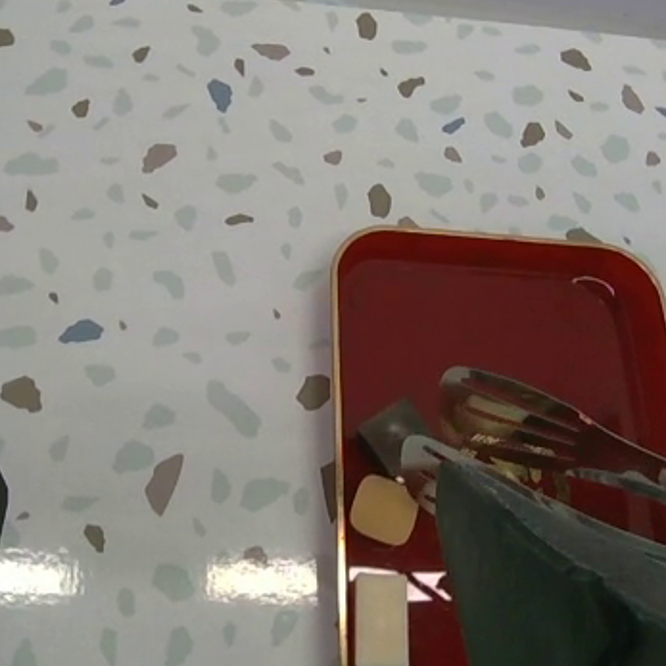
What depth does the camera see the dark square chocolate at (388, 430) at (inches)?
12.7 in
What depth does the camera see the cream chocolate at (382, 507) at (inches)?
12.5 in
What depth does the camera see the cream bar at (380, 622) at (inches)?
11.6 in
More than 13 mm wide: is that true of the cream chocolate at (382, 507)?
yes
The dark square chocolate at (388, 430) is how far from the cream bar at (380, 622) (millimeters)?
79 mm
